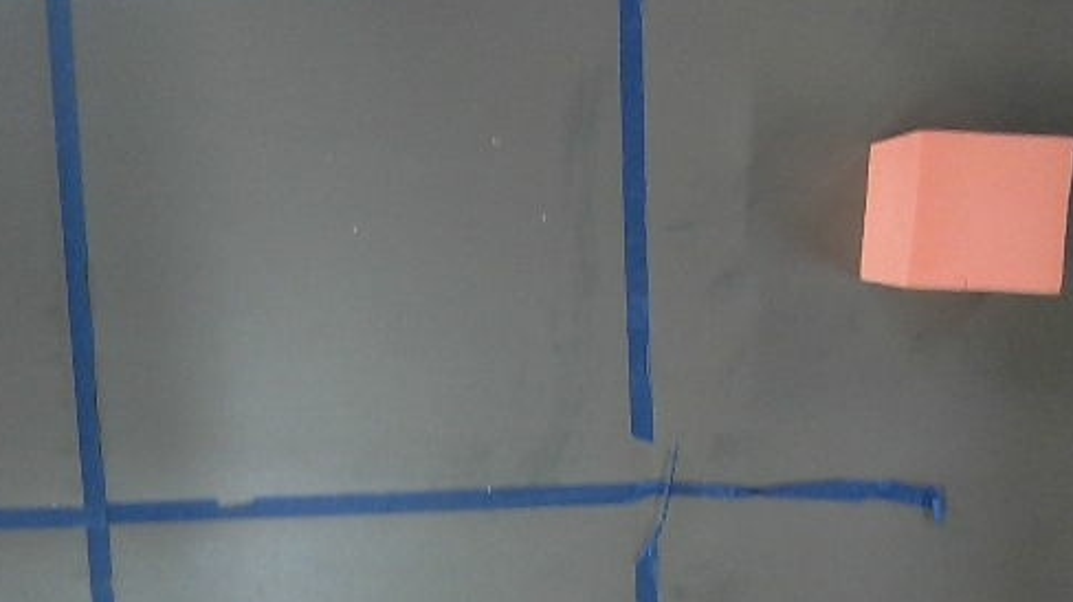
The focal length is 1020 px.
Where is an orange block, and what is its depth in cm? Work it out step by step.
Position in the image: (966, 207)
Edges: (866, 206), (1066, 217)
Span in pixels = √((1066 - 866)² + (217 - 206)²) = 200 px
True span ≈ 7.8 cm
Depth = focal length × true span / span in pixels = 1020 × 7.8 / 200 = 39.8 cm
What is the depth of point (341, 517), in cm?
45.7
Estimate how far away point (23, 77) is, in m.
0.43
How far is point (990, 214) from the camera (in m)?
0.39
